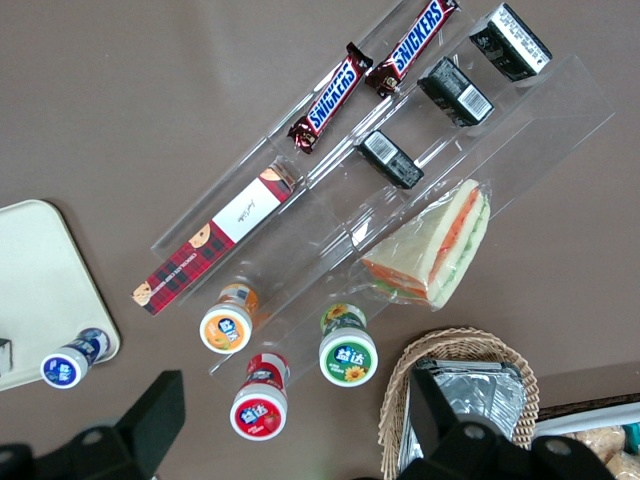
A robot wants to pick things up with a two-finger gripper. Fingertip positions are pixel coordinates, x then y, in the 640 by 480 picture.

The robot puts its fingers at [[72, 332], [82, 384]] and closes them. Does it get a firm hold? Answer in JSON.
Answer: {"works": true}

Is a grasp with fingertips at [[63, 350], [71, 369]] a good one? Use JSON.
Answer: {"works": false, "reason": "too_narrow"}

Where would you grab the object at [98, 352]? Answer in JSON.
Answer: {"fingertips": [[53, 341], [93, 377]]}

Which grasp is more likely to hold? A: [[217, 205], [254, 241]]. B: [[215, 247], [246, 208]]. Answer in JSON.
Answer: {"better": "A", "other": "too_narrow"}

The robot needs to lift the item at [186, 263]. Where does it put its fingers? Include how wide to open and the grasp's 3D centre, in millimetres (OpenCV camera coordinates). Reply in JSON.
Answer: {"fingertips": [[207, 204], [252, 253]], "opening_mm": 83, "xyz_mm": [-117, -14, 482]}

